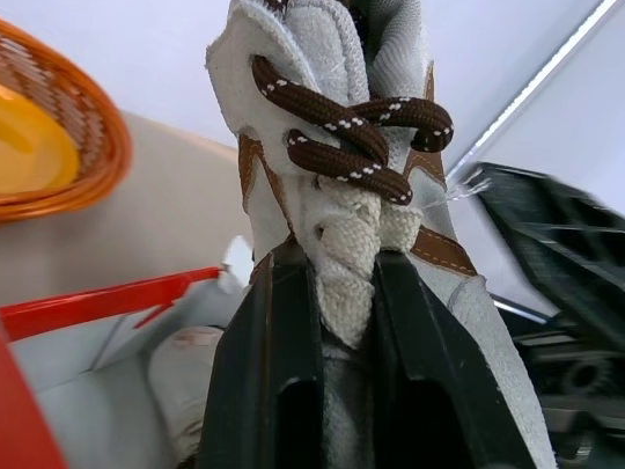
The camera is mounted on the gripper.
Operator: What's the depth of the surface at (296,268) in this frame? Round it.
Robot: about 8 cm
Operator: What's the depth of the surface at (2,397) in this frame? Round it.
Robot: about 17 cm
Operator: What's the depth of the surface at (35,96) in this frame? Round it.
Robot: about 40 cm
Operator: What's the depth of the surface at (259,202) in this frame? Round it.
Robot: about 9 cm
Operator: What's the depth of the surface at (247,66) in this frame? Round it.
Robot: about 8 cm
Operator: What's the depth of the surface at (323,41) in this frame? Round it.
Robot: about 8 cm
